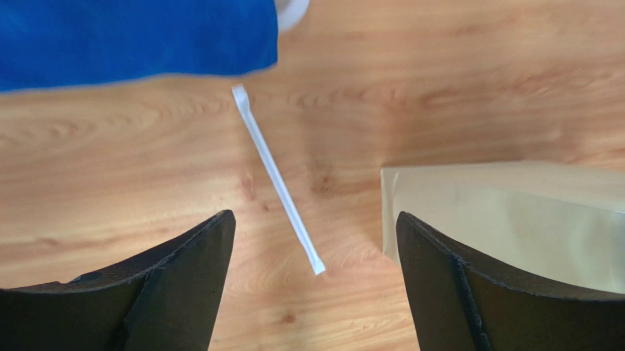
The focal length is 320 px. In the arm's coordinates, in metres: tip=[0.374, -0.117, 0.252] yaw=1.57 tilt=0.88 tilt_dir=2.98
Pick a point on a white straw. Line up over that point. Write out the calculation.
White straw: pixel (241, 100)
Spot straight below the gripper: (279, 192)
Error right in the image ≈ -0.044 m
Error up in the image ≈ 0.103 m
Image right, in the arm's axes = (cos(yaw), sin(yaw)) = (cos(1.57), sin(1.57)) = (0.001, 1.000)
Image up, in the arm's axes = (-sin(yaw), cos(yaw)) = (-1.000, 0.001)
Move = error right · image right + error up · image up = -0.044 · (0.001, 1.000) + 0.103 · (-1.000, 0.001) = (-0.103, -0.044) m
Target = tip + move = (0.374, -0.117) + (-0.103, -0.044) = (0.271, -0.161) m
Length of the move = √((-0.103)² + (-0.044)²) = 0.112 m
Lined up before the move (within 0.02 m)? 0.112 ≥ 0.02, so no
